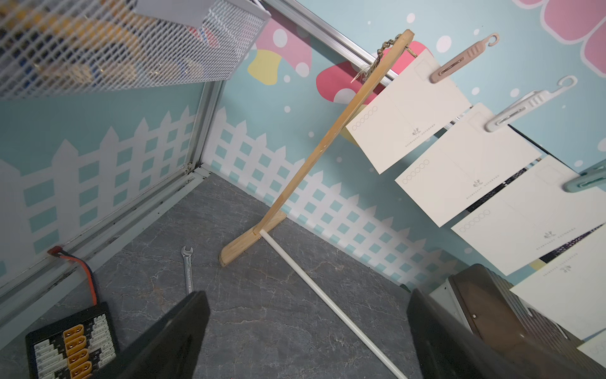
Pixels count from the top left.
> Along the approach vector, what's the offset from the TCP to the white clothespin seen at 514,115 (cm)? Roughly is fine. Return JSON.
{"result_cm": 19}
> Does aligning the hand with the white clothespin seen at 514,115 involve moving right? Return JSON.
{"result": true}
